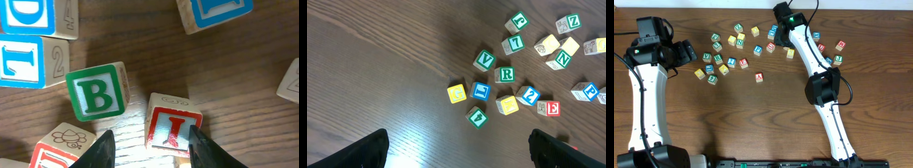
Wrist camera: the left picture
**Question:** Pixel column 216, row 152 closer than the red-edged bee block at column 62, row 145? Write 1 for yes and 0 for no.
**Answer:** 1

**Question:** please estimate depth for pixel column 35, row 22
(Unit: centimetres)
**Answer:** 9 centimetres

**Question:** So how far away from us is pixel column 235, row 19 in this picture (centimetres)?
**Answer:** 11 centimetres

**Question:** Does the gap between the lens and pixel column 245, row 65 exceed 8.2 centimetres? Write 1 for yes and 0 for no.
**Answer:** 1

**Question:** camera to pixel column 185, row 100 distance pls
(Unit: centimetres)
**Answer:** 12 centimetres

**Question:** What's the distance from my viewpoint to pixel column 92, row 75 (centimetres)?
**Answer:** 9 centimetres

